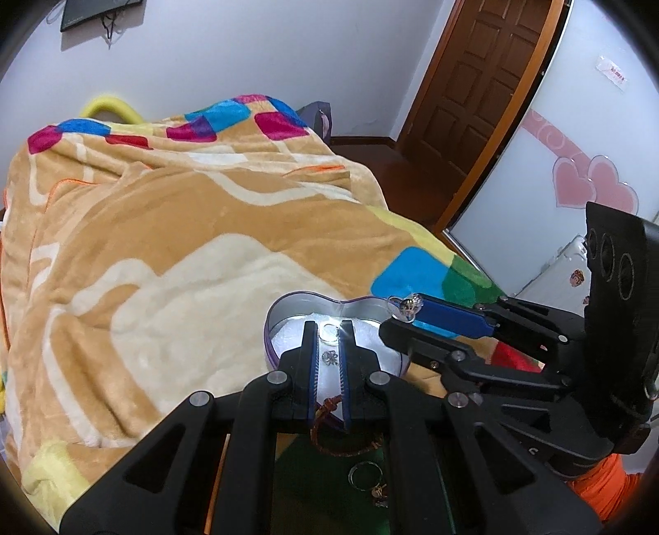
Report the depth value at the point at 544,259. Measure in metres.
0.792 metres.
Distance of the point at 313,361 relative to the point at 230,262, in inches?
5.7 inches.
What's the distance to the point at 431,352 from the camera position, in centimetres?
11.3 centimetres.
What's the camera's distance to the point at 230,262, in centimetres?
20.6 centimetres.
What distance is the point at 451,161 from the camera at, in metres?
1.603 metres.
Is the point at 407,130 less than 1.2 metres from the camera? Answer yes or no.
No.
